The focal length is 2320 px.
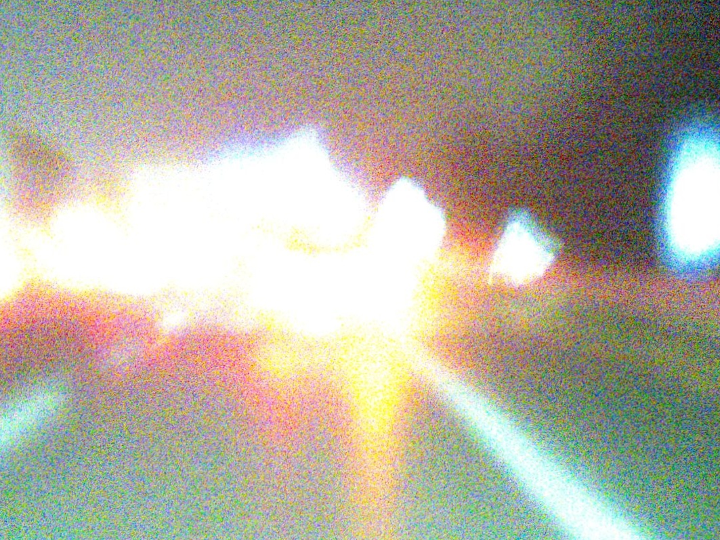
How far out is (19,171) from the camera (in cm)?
5289

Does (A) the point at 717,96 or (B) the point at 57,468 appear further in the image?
(A) the point at 717,96

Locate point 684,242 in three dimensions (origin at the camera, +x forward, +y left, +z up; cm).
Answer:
(3774, -526, 45)

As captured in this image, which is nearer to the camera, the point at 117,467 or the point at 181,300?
the point at 117,467

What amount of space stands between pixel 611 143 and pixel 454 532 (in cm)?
2613

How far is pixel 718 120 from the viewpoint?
3761 centimetres

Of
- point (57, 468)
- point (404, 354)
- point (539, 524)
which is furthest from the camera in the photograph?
point (404, 354)

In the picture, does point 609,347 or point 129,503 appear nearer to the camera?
point 129,503

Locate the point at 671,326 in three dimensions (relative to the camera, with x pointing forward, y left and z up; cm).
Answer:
(3776, -505, -91)

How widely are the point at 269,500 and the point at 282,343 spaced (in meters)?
17.0

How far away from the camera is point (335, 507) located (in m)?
13.0

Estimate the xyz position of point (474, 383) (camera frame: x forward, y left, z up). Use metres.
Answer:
(23.84, -1.17, -1.16)

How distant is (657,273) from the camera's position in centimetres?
3775

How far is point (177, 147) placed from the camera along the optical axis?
76.6 meters

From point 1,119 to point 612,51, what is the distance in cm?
1949

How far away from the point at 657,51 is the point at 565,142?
2077mm

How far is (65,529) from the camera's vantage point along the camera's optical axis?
473 inches

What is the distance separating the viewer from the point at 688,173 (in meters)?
37.7

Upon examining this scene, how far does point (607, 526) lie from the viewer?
12355 millimetres

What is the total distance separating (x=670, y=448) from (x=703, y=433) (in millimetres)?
583

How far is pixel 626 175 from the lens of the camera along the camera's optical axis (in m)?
37.9

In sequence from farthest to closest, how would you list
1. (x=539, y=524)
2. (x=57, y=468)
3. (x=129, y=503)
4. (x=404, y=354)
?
(x=404, y=354), (x=57, y=468), (x=129, y=503), (x=539, y=524)

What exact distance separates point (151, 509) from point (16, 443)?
426cm
